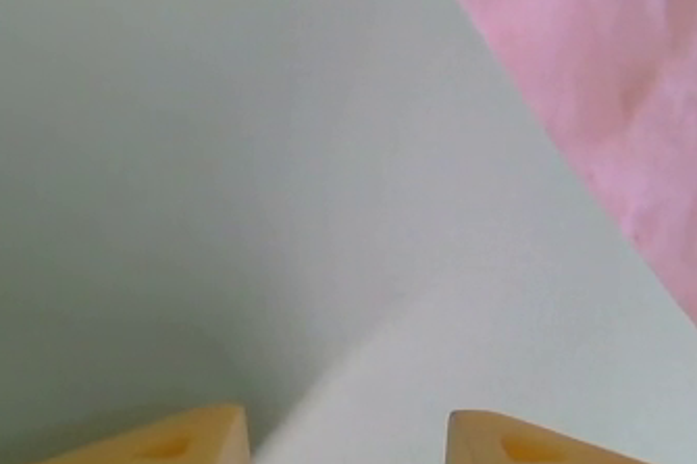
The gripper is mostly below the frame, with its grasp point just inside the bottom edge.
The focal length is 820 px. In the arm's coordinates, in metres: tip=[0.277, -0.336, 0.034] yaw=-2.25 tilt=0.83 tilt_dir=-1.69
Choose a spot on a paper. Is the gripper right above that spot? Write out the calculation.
Paper: pixel (109, 121)
Going straight down, the gripper lands at: (253, 403)
Error right in the picture ≈ -0.020 m
Error up in the picture ≈ 0.037 m
Picture right, in the arm's axes = (cos(yaw), sin(yaw)) = (cos(-2.25), sin(-2.25)) = (-0.628, -0.778)
Picture up, in the arm's axes = (-sin(yaw), cos(yaw)) = (0.778, -0.628)
Move = error right · picture right + error up · picture up = -0.020 · (-0.628, -0.778) + 0.037 · (0.778, -0.628) = (0.041, -0.008) m
Goal = tip + move = (0.277, -0.336) + (0.041, -0.008) = (0.318, -0.344) m
Length of the move = √(0.041² + (-0.008)²) = 0.042 m
Lined up (within 0.02 m)? 0.042 ≥ 0.02, so no
